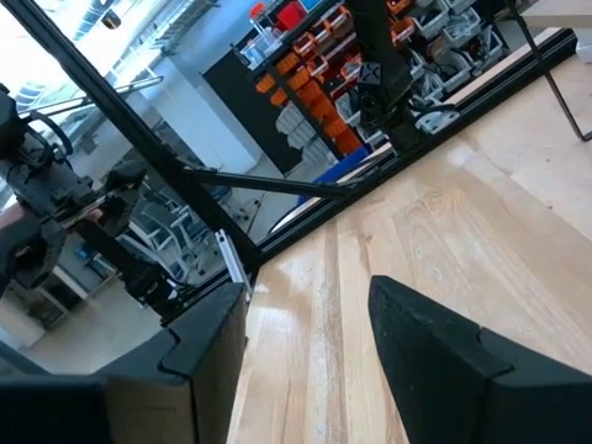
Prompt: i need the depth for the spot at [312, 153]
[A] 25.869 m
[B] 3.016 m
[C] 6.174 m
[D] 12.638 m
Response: B

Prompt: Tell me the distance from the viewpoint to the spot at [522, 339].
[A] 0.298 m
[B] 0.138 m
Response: A

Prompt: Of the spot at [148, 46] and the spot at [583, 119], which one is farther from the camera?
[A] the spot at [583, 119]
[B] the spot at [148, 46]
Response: B

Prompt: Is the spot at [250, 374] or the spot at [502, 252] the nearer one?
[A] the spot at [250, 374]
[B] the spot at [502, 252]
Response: B

